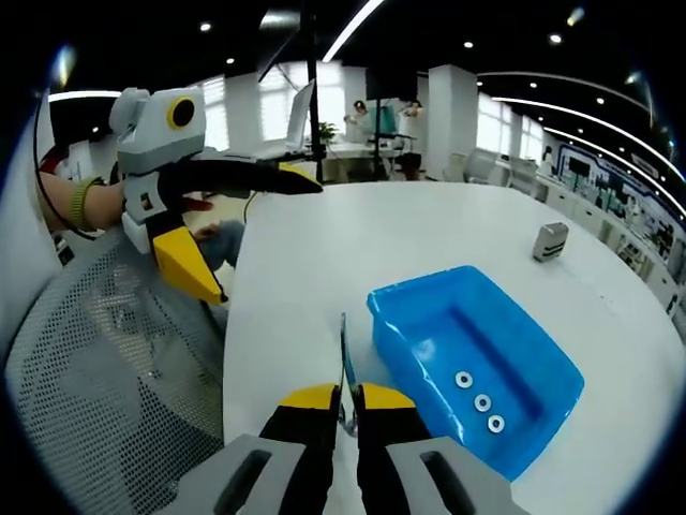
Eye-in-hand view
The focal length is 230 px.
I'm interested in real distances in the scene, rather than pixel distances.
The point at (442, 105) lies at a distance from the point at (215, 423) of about 4107 millimetres.
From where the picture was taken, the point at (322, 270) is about 292 millimetres away.
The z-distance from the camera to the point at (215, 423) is 140 millimetres.
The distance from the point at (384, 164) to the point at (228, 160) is 2185 millimetres.
